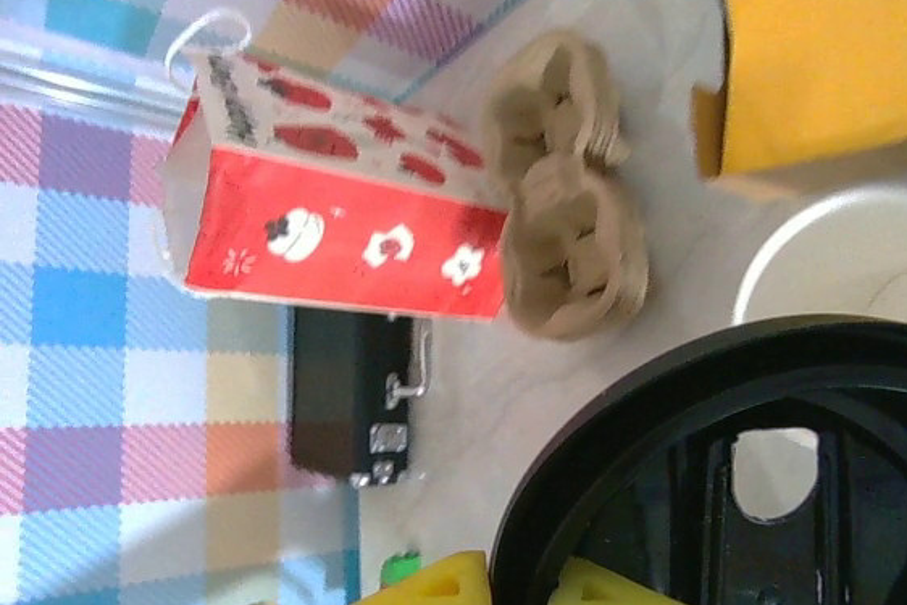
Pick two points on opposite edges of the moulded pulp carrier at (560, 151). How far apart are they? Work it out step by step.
Physical size ~ 21.5 cm
Edge pixels: (545, 34), (584, 336)
Apparent size = sqrt((584 - 545)**2 + (336 - 34)**2) = 305 px
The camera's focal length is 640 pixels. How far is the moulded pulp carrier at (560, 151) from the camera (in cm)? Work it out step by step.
Distance = focal length * physical size / apparent size = 640 * 21.5 / 305 = 45.1 cm
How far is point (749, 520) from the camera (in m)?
0.104
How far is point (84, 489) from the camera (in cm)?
67.5
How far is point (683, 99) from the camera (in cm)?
43.9
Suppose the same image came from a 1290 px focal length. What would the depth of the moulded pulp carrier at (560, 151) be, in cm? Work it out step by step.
Distance = focal length * physical size / apparent size = 1290 * 21.5 / 305 = 90.9 cm
